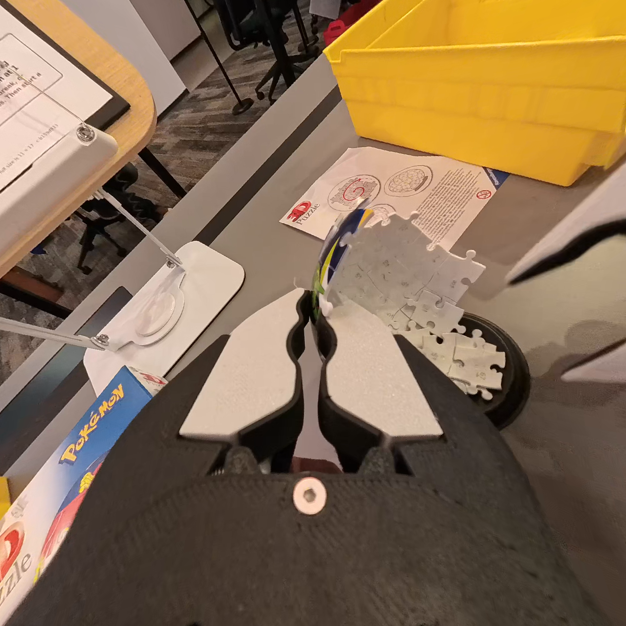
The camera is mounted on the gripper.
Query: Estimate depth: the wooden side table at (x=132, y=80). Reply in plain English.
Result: Roughly 22.5 centimeters from the viewpoint.
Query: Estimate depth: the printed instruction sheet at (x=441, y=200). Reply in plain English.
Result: Roughly 26.8 centimeters from the viewpoint.
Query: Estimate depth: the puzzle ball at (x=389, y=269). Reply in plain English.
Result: Roughly 18.4 centimeters from the viewpoint.
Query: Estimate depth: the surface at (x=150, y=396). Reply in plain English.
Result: Roughly 22.0 centimeters from the viewpoint.
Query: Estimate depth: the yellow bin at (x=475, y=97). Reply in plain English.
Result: Roughly 21.9 centimeters from the viewpoint.
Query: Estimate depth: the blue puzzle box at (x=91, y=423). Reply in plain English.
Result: Roughly 23.0 centimeters from the viewpoint.
